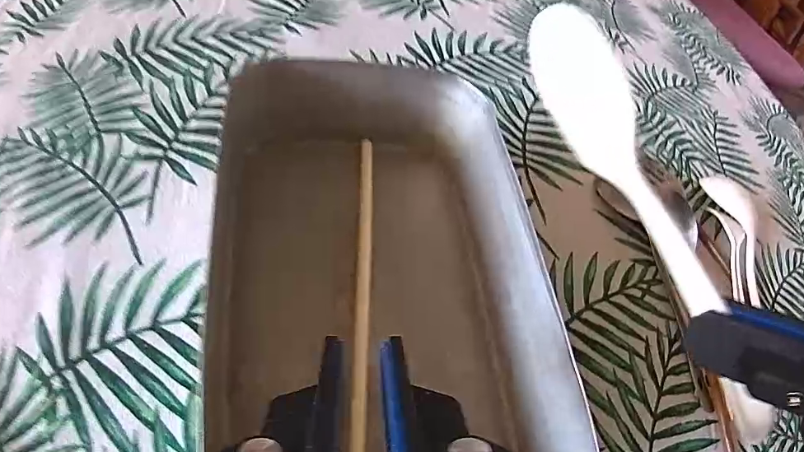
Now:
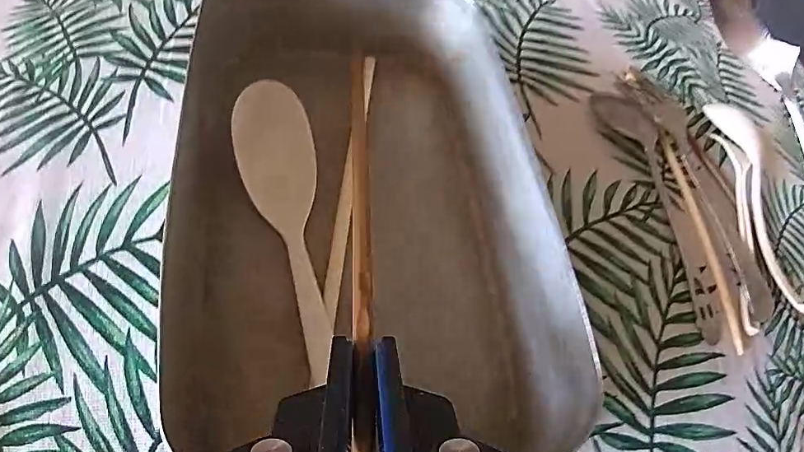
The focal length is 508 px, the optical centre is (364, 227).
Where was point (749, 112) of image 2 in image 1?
[744, 181]
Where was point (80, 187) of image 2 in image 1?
[106, 265]
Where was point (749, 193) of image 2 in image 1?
[743, 262]
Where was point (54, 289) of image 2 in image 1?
[83, 364]
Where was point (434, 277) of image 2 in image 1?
[445, 361]
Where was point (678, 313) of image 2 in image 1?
[674, 384]
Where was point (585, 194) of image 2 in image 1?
[586, 276]
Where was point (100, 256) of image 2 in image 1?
[127, 335]
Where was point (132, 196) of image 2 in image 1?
[157, 278]
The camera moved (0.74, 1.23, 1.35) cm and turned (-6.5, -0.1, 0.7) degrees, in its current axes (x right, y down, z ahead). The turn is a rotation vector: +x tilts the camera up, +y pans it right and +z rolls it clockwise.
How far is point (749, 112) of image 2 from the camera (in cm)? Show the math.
Match in image 1: (744, 181)
Lens distortion: too large to triangulate
Depth by eye ≈ 32.2 cm
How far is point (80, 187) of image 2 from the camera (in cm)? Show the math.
Match in image 1: (106, 265)
Lens distortion: too large to triangulate
Depth by eye ≈ 19.4 cm
